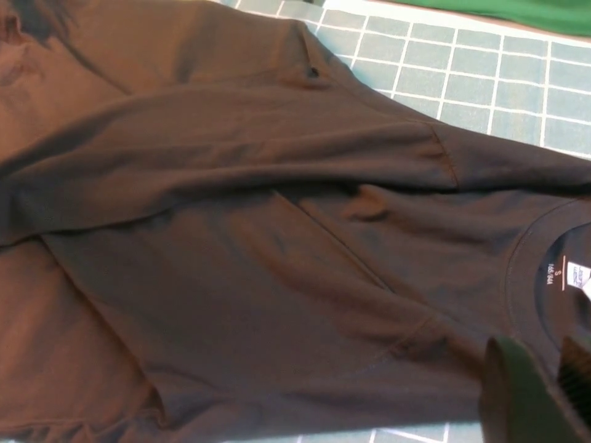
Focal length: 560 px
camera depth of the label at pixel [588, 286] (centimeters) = 42.2
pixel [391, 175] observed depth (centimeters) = 49.0
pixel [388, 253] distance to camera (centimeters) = 45.7
